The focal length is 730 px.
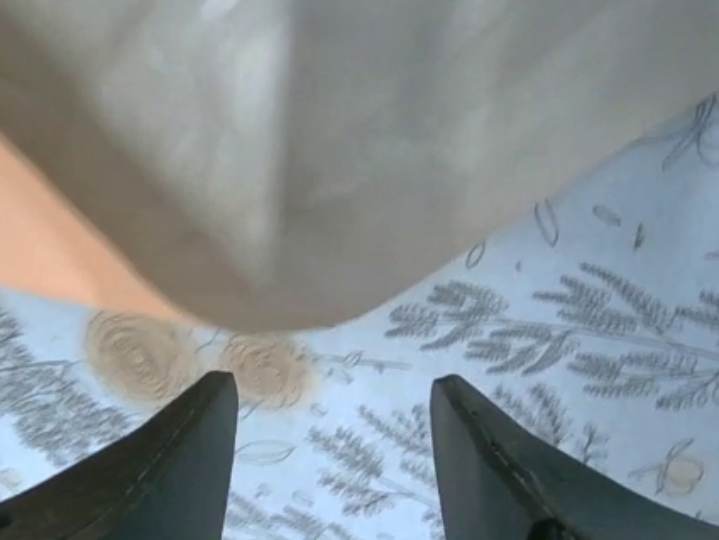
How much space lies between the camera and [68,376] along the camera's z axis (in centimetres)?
24.0

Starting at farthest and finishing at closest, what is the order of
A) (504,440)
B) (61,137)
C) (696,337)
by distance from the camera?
(61,137)
(696,337)
(504,440)

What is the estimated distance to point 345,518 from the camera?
0.769 feet

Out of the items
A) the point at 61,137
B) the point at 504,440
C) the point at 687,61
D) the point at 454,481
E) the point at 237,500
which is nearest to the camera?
the point at 504,440

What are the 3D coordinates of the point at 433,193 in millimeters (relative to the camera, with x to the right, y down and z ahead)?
(18, -19, 183)

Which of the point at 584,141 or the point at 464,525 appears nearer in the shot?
the point at 464,525

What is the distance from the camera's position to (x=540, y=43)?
0.163 m

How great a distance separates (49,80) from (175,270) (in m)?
0.061

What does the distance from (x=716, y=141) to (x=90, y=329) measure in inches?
7.20

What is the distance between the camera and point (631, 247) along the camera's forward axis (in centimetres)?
17.6

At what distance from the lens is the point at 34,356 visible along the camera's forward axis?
240 millimetres

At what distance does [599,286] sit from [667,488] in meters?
0.063

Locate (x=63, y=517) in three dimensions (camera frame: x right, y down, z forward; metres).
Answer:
(-0.031, 0.026, 0.074)

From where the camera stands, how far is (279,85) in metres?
0.181

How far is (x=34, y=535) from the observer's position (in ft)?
0.218

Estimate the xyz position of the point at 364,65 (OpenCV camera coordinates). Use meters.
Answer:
(0.001, -0.048, 0.175)

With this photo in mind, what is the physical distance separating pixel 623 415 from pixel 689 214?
5.7 centimetres

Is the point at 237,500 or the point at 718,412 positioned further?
the point at 237,500

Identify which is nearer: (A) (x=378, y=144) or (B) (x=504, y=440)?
(B) (x=504, y=440)

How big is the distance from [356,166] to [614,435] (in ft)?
0.329

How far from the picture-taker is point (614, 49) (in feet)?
0.525

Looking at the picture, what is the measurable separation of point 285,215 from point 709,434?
125 millimetres

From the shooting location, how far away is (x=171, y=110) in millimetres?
191
